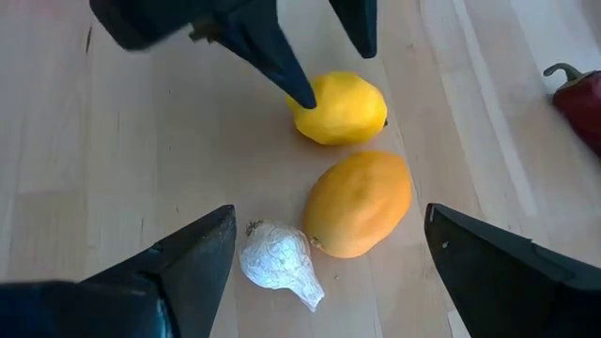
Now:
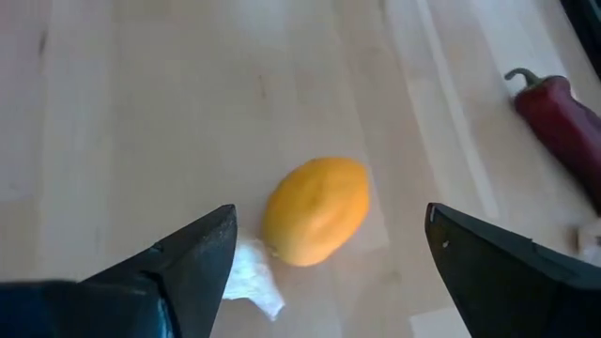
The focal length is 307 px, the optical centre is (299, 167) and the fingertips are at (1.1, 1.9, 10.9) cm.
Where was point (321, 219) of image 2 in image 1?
[364, 212]
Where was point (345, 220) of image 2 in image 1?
[387, 213]
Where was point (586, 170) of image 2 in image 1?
out of view
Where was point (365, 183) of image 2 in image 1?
[407, 178]
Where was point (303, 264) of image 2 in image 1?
[346, 256]
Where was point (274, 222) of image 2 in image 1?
[318, 215]
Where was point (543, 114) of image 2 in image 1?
[585, 110]
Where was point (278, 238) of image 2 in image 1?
[321, 231]
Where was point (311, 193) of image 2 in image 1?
[355, 187]
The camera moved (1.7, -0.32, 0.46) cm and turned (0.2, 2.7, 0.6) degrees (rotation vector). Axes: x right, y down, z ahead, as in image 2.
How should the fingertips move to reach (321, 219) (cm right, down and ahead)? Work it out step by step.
In image 1: (364, 212)
Lens distortion: small
Corrected for the turn = (364, 212) rotated by (-0.2, -2.7, -0.6) degrees = (350, 212)
Parallax in x = 350 − 321 = 29 px
Pixels from centre = 350 − 299 = 51 px
Depth = (focal length × move right − pixels from centre × move ahead) ÷ parallax = (307 × 1.7 − 51 × 0.46) ÷ 29 = (521.9 − 23.46) ÷ 29 = 498.44 ÷ 29 = 17.2 cm
Right of the camera = (x − centre x) × depth ÷ focal length = (321 − 299) × 17.2 ÷ 307 = 1.2 cm
Down from the camera = (y − centre y) × depth ÷ focal length = (219 − 167) × 17.2 ÷ 307 = 2.9 cm
Offset = (right, down, depth) − fingertips = (1.2, 2.9, 17.2) − (1.1, 1.9, 10.9) = (0.1, 1.0, 6.3) cm
Between the fingers? no
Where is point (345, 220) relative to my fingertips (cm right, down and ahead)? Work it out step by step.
In image 1: (387, 213)
Lens distortion: small
Corrected for the turn = (387, 213) rotated by (-0.2, -2.7, -0.6) degrees = (372, 213)
Parallax in x = 372 − 345 = 27 px
Pixels from centre = 372 − 299 = 73 px
Depth = (focal length × move right − pixels from centre × move ahead) ÷ parallax = (307 × 1.7 − 73 × 0.46) ÷ 27 = (521.9 − 33.58) ÷ 27 = 488.32 ÷ 27 = 18.1 cm
Right of the camera = (x − centre x) × depth ÷ focal length = (345 − 299) × 18.1 ÷ 307 = 2.7 cm
Down from the camera = (y − centre y) × depth ÷ focal length = (220 − 167) × 18.1 ÷ 307 = 3.1 cm
Offset = (right, down, depth) − fingertips = (2.7, 3.1, 18.1) − (1.1, 1.9, 10.9) = (1.6, 1.2, 7.2) cm
Between the fingers? no
